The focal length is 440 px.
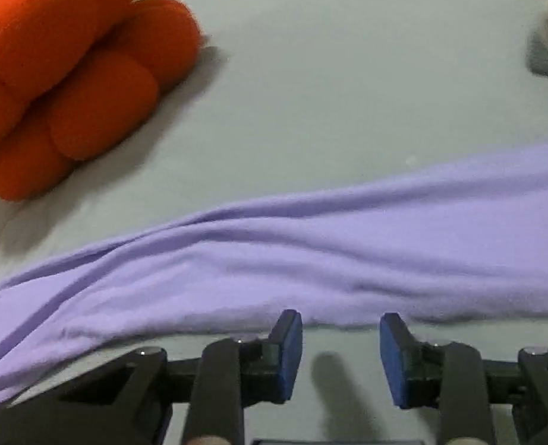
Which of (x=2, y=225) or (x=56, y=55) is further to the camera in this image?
(x=2, y=225)

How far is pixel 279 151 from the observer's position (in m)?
0.303

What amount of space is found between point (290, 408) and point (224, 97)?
1.052 ft

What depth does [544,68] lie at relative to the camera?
0.783ft

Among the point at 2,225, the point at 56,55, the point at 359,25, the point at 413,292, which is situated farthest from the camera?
the point at 2,225

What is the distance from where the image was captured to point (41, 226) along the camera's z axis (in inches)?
16.31

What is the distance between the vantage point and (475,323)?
156mm

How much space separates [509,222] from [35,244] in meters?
0.404

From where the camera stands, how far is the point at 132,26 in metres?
0.454

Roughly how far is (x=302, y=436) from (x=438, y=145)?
17.1 cm

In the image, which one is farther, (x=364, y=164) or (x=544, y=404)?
(x=364, y=164)

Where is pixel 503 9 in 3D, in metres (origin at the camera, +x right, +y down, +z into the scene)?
(0.196, -0.190, 0.318)

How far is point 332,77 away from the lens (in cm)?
34.7

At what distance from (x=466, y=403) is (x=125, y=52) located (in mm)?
472

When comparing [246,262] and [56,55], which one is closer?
[246,262]

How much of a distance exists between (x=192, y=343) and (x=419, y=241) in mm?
121

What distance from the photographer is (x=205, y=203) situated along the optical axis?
29.8 cm

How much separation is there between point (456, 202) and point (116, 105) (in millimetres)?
358

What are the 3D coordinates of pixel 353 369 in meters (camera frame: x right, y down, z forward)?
(0.030, 0.059, 0.168)

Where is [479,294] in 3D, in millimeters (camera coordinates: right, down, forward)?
(82, 30, 164)

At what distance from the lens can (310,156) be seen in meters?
0.282

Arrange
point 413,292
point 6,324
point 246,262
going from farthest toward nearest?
point 6,324 > point 246,262 > point 413,292

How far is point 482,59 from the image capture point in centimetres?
27.6
